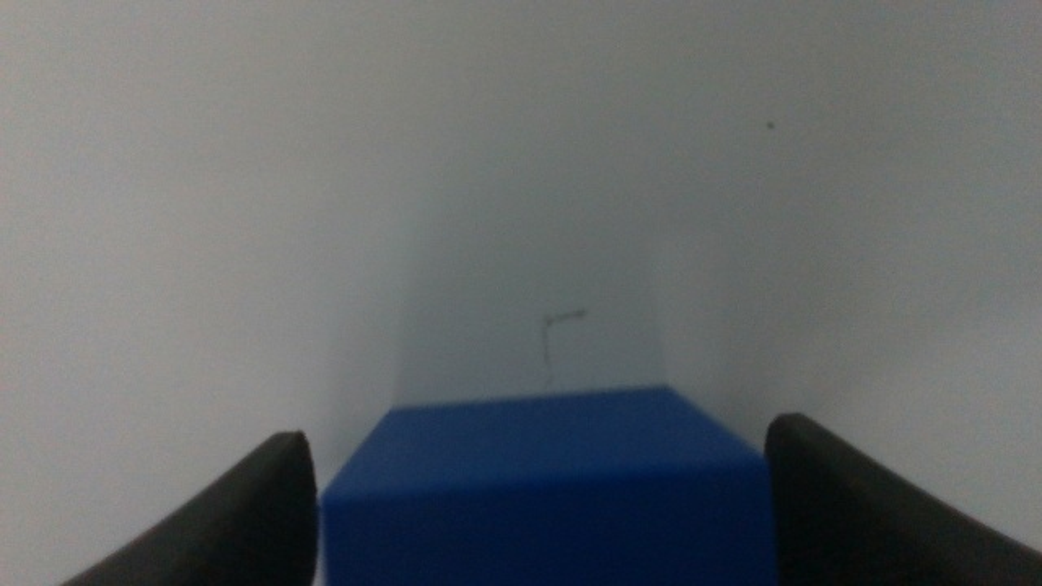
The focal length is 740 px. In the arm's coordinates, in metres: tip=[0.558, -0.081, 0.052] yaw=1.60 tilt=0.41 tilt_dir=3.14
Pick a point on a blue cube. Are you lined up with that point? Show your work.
Blue cube: at (546, 487)
Going straight down, the gripper lands at: (552, 473)
Offset right in the picture ≈ -0.002 m
Offset up in the picture ≈ 0.002 m
Picture right, in the arm's axes = (cos(yaw), sin(yaw)) = (cos(1.60), sin(1.60)) = (-0.029, 1.000)
Picture up, in the arm's axes = (-sin(yaw), cos(yaw)) = (-1.000, -0.029)
Move = offset right * picture right + offset up * picture up = -0.002 * (-0.029, 1.000) + 0.002 * (-1.000, -0.029) = (-0.002, -0.002) m
New position = tip + move = (0.558, -0.081) + (-0.002, -0.002) = (0.556, -0.083) m
Distance to move = sqrt((-0.002)^2 + (-0.002)^2) = 0.003 m
Lined up (within 0.02 m)? 0.003 < 0.02, so yes
